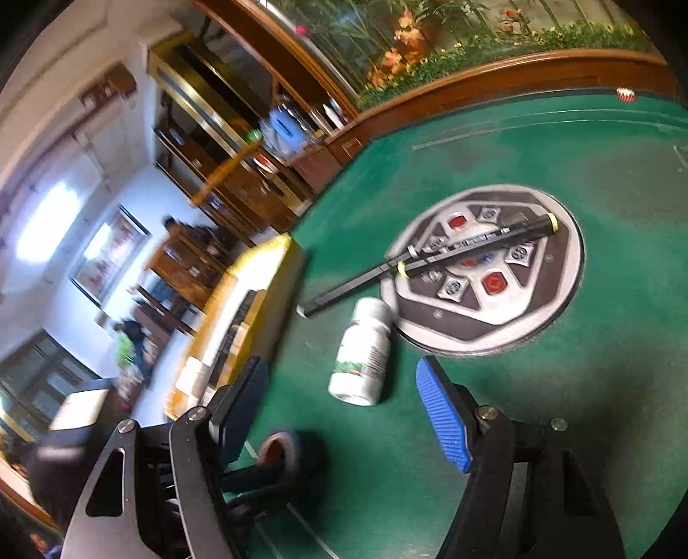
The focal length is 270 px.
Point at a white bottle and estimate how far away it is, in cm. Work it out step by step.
Position in the image: (363, 353)
Opposite edges: (339, 344), (389, 357)
Apparent size = sqrt((389 - 339)^2 + (357 - 344)^2) = 52 px
Actual size: about 3.8 cm
Depth = focal length * actual size / apparent size = 270 * 3.8 / 52 = 19.7 cm
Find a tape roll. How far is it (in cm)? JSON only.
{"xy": [282, 443], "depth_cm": 16.9}
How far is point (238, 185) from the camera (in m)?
1.075
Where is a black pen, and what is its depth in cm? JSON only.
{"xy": [430, 258], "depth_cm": 22.1}
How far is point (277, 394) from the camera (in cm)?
24.9
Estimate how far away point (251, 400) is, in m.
0.091
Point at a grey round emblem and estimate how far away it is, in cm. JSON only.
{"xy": [486, 318], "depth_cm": 16.5}
